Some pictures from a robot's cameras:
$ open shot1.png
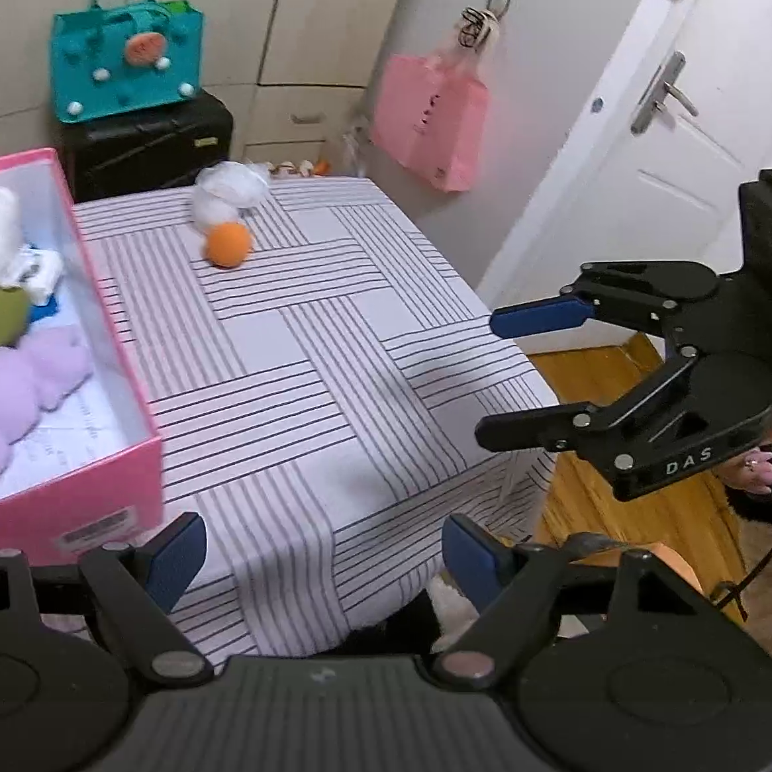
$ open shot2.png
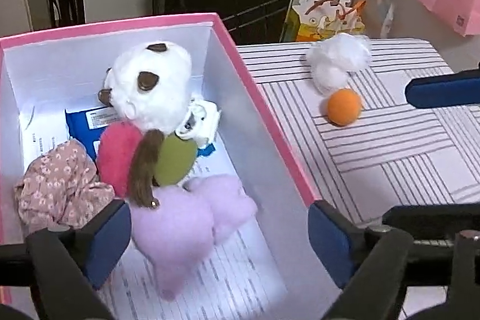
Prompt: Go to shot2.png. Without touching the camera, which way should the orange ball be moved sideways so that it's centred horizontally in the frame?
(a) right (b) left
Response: (b)

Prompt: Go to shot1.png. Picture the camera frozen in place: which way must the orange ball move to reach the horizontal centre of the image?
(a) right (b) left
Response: (a)

